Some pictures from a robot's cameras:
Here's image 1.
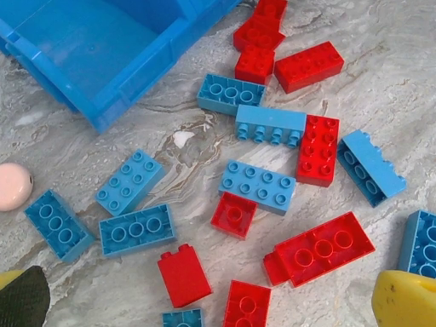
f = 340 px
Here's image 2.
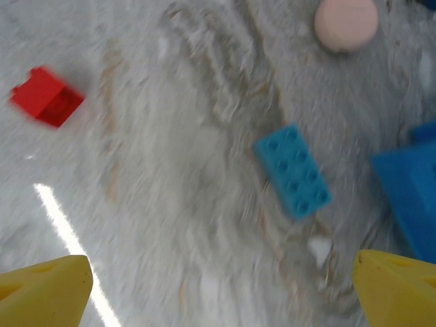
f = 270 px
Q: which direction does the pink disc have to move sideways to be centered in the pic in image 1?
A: Right.
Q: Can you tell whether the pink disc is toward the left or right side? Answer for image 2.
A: Right.
